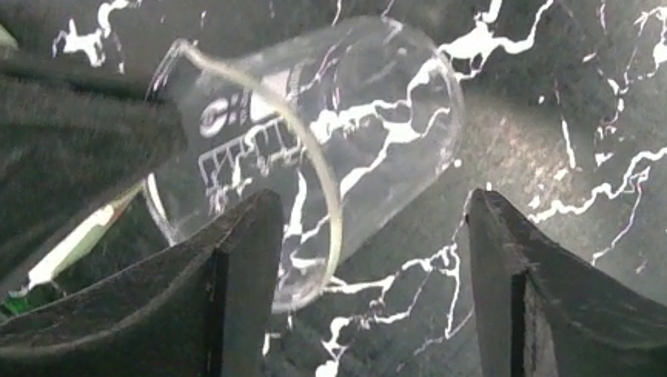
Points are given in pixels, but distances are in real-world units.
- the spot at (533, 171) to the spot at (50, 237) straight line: 0.161 m
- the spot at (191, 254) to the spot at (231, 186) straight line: 0.078 m
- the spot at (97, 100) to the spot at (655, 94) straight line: 0.172 m
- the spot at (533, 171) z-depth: 0.237 m
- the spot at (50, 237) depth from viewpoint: 0.146 m
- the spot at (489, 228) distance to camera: 0.116 m
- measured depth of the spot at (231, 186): 0.184 m
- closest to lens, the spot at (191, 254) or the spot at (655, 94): the spot at (191, 254)
